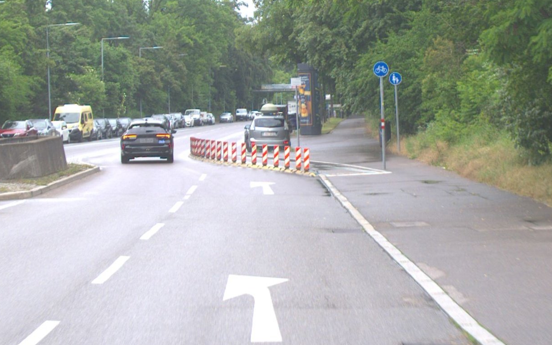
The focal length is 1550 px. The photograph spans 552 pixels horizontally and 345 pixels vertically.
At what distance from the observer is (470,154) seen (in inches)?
1558

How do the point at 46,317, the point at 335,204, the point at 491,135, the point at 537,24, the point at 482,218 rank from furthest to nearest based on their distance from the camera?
the point at 491,135
the point at 335,204
the point at 537,24
the point at 482,218
the point at 46,317

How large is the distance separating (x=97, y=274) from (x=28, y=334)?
472cm

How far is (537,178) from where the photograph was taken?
3037cm

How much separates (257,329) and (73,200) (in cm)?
1914

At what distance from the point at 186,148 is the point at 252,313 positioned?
38098 mm

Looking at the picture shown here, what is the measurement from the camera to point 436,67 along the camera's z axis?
1943 inches

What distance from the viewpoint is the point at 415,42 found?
5402cm

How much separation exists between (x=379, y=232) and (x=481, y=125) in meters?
21.6

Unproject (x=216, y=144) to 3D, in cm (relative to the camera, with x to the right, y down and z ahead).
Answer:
(-209, -96, 5405)

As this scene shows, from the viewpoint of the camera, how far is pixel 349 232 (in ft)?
77.1

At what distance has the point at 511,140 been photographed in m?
39.0

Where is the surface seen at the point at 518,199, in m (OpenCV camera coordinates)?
(4.47, 0.49, 28.69)

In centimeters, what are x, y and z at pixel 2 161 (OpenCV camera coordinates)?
(-617, -26, 3479)

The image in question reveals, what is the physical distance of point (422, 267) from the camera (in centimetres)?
1674

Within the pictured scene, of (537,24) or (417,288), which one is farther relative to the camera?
(537,24)

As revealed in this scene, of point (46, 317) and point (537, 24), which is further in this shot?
point (537, 24)

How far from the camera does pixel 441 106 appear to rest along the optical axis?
151 feet

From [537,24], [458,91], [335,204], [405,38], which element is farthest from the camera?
[405,38]

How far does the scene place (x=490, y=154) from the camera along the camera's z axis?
3703 cm

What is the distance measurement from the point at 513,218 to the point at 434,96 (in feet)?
96.5

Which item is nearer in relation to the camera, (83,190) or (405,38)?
(83,190)

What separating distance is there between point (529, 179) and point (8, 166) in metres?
11.8
